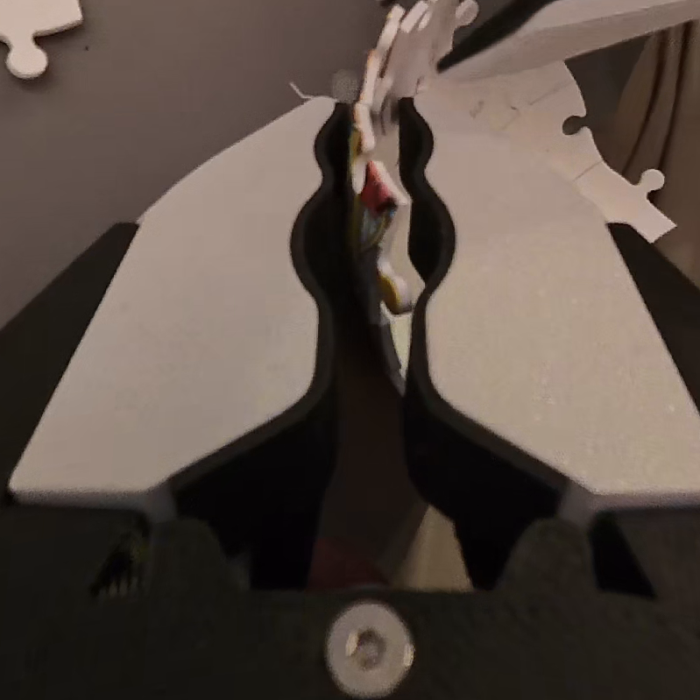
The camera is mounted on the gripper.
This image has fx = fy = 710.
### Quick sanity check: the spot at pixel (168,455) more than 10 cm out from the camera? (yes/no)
No.

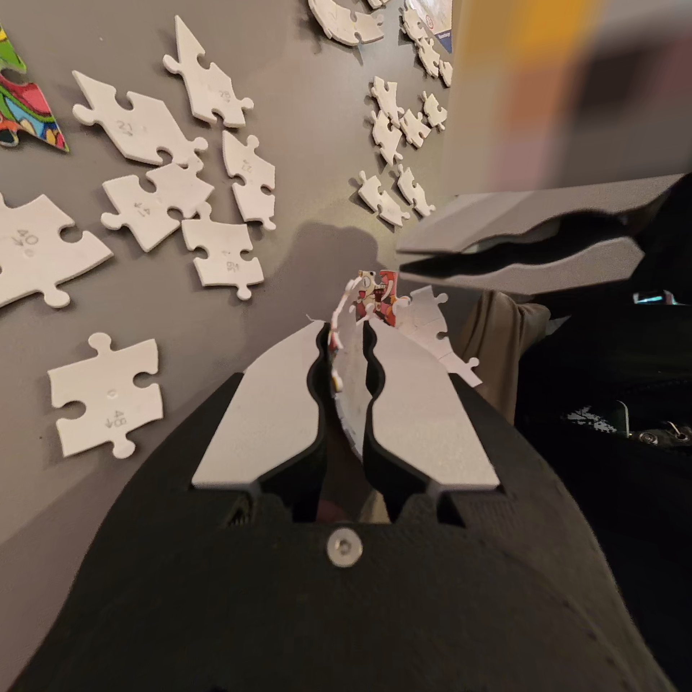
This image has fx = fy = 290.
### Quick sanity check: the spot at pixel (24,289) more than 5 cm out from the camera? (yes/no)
Yes.

